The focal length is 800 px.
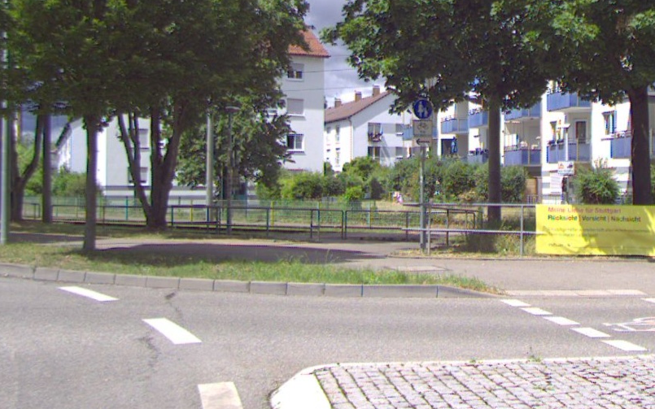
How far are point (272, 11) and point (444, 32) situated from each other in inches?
229

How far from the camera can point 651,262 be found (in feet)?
43.1

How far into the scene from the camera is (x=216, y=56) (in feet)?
45.0

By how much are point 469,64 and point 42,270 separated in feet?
30.2

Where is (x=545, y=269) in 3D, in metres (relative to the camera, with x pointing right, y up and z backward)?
(3.48, -1.00, -12.53)

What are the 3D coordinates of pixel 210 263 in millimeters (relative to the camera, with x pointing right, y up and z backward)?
(-1808, -900, -12991)

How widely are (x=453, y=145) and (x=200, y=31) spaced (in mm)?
48991

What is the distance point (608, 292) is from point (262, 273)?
4821 mm

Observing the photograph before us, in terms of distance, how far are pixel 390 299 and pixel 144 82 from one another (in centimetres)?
582

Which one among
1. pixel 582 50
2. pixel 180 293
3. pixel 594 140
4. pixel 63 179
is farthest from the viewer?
pixel 63 179

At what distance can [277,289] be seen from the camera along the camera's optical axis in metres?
10.8

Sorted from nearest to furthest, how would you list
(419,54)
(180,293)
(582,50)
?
(180,293)
(582,50)
(419,54)

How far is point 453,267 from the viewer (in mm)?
12573

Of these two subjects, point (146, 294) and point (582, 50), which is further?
point (582, 50)

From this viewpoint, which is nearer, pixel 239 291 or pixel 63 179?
pixel 239 291

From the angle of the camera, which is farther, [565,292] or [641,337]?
[565,292]

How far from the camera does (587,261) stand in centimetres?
1333

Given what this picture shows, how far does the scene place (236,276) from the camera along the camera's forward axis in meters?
11.4

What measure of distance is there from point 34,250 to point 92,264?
3.20m

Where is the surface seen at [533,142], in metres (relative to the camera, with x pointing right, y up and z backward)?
(12.19, 3.53, -46.24)

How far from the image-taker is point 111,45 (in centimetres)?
1470

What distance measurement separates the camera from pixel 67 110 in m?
12.9

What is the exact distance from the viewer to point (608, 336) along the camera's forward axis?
781 centimetres
